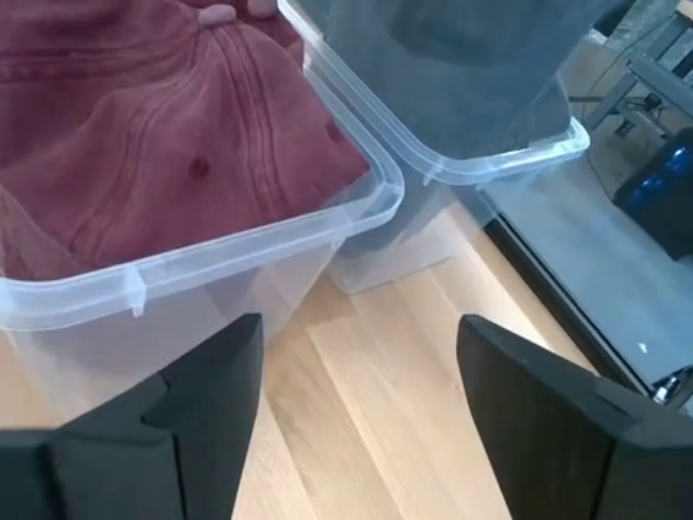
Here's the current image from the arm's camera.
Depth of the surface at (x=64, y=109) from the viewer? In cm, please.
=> 19.8 centimeters.
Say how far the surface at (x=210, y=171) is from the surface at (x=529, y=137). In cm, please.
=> 21.6 centimeters.
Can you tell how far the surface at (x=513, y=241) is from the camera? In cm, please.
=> 46.5 centimeters.
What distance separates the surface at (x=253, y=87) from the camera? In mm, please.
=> 199 millimeters.
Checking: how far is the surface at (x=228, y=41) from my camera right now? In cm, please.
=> 19.8 centimeters.
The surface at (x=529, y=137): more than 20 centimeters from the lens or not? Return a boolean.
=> True
